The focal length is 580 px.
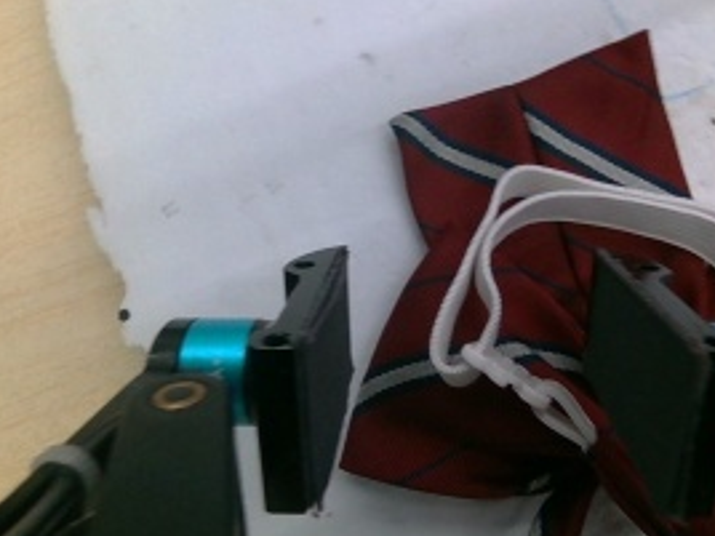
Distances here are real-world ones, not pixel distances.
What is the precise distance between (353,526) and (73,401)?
8.0 cm

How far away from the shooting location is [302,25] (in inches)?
5.96

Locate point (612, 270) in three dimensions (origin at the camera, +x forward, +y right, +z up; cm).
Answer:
(8.9, 4.1, 0.0)

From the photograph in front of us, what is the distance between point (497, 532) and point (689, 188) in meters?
0.090

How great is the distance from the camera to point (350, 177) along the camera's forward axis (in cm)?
14.3

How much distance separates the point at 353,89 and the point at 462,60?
0.093 feet

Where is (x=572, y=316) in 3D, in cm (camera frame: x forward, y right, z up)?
(12.3, 4.7, -1.1)

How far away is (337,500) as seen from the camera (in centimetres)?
13.2

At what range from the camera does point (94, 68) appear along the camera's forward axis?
0.524ft

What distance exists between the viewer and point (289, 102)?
5.85 inches

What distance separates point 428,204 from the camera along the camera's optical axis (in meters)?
0.136

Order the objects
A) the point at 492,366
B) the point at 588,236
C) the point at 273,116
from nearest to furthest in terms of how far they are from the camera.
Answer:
1. the point at 492,366
2. the point at 588,236
3. the point at 273,116

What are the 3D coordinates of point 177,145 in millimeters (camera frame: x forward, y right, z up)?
(152, -45, 31)

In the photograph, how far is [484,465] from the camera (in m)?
0.118

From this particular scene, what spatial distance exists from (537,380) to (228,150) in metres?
0.094

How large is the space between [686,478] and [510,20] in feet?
0.382

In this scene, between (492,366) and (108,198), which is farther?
(108,198)

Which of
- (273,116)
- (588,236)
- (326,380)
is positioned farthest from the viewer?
(273,116)

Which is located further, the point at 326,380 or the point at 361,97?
the point at 361,97

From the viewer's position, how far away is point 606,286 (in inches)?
3.52

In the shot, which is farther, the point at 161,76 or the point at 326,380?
the point at 161,76

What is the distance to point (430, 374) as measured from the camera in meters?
0.119

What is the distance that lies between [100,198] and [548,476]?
0.127 m
